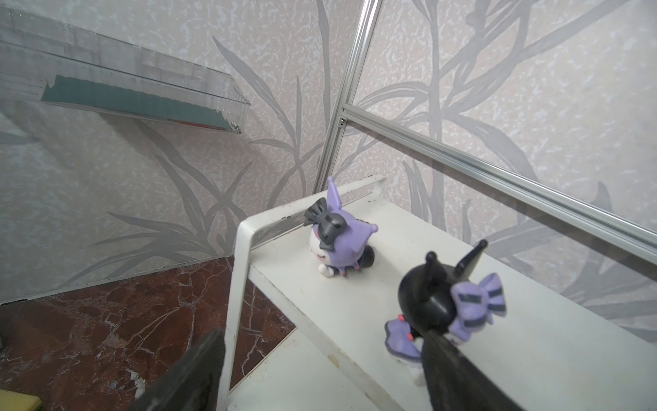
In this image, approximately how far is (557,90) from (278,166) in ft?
1.83

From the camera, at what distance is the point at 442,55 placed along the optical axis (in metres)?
0.45

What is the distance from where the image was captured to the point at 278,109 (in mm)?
562

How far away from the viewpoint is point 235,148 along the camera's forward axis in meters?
0.55

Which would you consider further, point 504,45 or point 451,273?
point 504,45

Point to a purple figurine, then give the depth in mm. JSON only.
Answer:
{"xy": [338, 241], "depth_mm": 128}

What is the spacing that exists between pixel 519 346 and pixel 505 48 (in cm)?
44.4

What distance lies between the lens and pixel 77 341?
14.43 inches

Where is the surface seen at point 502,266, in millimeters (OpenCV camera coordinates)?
(177, 54, 223)

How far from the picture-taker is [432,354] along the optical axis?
0.276 feet

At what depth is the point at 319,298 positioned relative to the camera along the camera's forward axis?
0.13 meters

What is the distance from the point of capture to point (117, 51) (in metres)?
0.36

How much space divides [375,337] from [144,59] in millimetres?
506

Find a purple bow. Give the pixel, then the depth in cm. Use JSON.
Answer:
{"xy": [472, 304], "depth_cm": 8.7}

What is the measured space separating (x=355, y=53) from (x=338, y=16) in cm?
8.4

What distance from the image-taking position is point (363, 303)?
137mm

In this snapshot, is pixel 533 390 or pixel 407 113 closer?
pixel 533 390

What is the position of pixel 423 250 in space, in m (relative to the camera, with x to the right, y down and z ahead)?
(0.094, 0.037, 0.209)

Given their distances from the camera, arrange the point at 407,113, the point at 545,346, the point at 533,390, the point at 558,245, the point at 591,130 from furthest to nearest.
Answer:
the point at 407,113
the point at 558,245
the point at 591,130
the point at 545,346
the point at 533,390
